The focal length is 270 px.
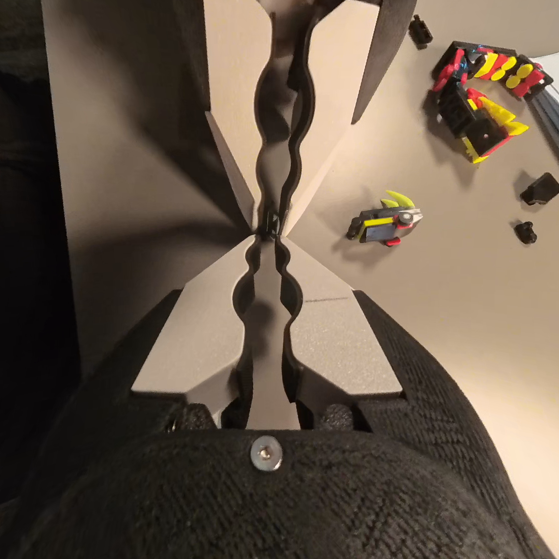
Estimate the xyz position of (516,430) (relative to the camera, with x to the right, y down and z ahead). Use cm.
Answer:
(13.3, 8.4, 16.8)

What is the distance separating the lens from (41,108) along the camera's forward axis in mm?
210

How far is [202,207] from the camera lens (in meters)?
0.152

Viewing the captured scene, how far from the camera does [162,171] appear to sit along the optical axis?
0.151m

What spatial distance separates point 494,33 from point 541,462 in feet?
0.980

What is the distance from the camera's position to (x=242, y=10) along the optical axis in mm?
93

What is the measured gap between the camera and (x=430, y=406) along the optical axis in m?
0.065

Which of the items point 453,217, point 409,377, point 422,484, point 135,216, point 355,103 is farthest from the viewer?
point 453,217

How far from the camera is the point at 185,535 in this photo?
0.142ft

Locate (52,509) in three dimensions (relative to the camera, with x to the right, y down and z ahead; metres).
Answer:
(-0.039, 0.038, 0.048)

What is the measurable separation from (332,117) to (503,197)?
148mm

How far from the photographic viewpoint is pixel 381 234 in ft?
0.498

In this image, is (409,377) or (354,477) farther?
(409,377)

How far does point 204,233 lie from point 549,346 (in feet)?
0.720

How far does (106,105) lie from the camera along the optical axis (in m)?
0.149

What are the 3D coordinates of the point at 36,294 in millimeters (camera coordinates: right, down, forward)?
(-170, 9, 185)

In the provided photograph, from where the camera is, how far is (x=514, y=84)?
0.198 meters

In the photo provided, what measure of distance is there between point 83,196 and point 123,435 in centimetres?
13.6

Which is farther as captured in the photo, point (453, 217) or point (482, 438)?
point (453, 217)

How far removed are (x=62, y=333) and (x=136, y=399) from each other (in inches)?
7.51

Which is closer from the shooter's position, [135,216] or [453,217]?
[135,216]

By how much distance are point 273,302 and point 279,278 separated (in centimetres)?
1.4

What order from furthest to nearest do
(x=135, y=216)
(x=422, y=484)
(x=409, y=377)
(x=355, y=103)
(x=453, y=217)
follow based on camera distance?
(x=453, y=217) → (x=135, y=216) → (x=355, y=103) → (x=409, y=377) → (x=422, y=484)
